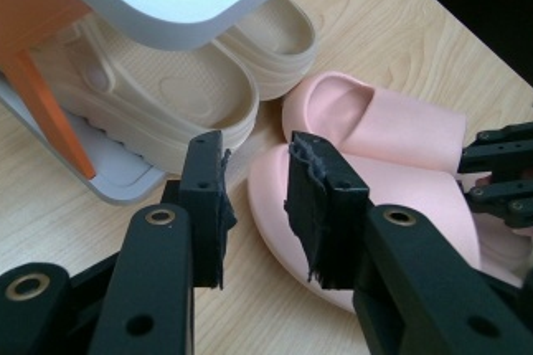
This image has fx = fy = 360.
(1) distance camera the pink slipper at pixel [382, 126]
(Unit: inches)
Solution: 10.7 in
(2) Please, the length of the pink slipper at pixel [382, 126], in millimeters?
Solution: 136 mm
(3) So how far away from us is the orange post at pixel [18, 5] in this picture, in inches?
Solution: 5.8 in
